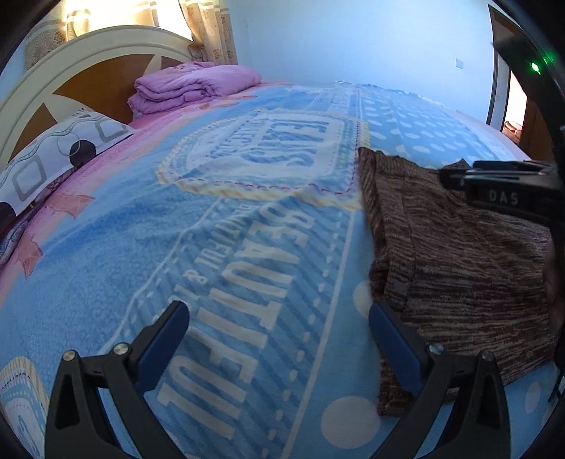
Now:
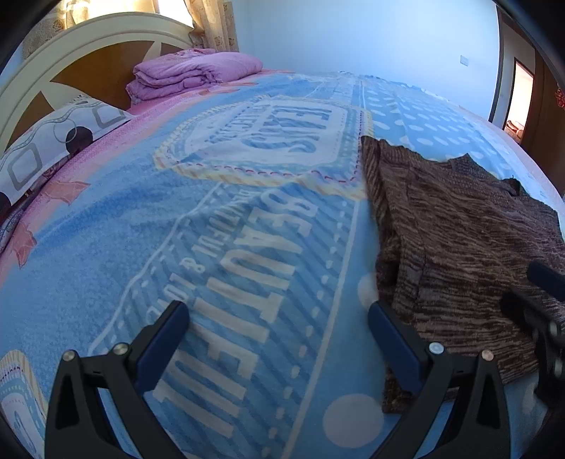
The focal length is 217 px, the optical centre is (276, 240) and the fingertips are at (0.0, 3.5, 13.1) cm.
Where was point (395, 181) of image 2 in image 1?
[390, 192]
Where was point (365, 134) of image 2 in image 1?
[362, 145]
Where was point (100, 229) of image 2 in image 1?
[105, 242]
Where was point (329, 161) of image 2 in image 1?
[326, 174]
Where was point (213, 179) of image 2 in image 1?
[214, 194]
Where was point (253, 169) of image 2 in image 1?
[253, 184]
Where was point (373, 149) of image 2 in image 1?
[370, 161]
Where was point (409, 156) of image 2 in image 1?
[404, 165]
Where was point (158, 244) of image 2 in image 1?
[162, 257]
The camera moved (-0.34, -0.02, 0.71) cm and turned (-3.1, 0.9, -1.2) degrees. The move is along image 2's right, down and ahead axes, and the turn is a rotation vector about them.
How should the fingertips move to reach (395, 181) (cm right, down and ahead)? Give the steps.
Same point in image 1: (390, 192)
Lens distortion: too large to triangulate
Depth: about 16.7 cm
Right of the camera: about 10.7 cm
Down from the camera: about -5.3 cm
From the fingertips = (right, down, depth) - fingertips = (10.7, -5.3, 16.7) - (0.0, 3.5, 13.1) = (10.7, -8.8, 3.6) cm
If I closed now, would that point be between the fingertips? no
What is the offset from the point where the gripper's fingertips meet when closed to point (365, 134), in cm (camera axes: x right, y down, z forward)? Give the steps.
Same point in image 1: (362, 145)
Lens distortion: too large to triangulate
Depth: about 25.3 cm
Right of the camera: about 12.2 cm
Down from the camera: about -14.5 cm
From the fingertips = (right, down, depth) - fingertips = (12.2, -14.5, 25.3) - (0.0, 3.5, 13.1) = (12.2, -18.0, 12.2) cm
If I closed now, would that point be between the fingertips? no
